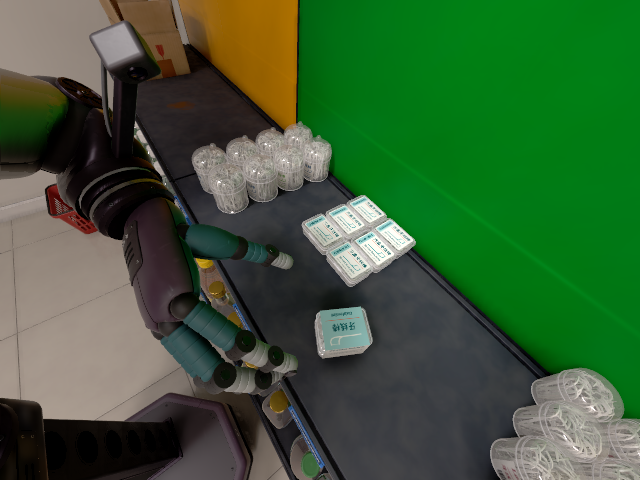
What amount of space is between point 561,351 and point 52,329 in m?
1.956

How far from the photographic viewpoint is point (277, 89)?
2.269ft

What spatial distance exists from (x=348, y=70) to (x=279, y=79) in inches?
11.01

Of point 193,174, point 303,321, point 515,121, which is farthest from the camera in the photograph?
point 193,174

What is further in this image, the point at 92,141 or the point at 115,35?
the point at 92,141

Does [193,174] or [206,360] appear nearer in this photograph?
[206,360]

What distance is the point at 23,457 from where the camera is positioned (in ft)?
0.887

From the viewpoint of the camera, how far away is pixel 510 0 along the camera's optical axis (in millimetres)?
255

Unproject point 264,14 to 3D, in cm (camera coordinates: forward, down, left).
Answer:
(59.5, -54.3, 13.4)

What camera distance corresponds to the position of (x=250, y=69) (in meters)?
0.769

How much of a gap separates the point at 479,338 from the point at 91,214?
21.13 inches

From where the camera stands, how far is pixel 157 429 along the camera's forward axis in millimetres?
782

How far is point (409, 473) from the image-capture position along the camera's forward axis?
0.311 metres

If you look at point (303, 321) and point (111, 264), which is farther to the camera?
point (111, 264)

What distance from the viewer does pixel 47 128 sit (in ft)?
0.551

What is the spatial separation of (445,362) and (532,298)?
161mm

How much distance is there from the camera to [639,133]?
0.739ft

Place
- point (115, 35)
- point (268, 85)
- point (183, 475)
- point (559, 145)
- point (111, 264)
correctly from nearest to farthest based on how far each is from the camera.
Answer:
point (115, 35) → point (559, 145) → point (268, 85) → point (183, 475) → point (111, 264)

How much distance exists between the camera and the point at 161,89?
84.6cm

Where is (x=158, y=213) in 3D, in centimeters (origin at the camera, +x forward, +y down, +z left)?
(18.4, -2.0, 12.0)

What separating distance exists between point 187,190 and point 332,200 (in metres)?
0.337

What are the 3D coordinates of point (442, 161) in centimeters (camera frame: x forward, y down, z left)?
(39.0, -12.4, -19.3)

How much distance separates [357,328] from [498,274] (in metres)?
0.244
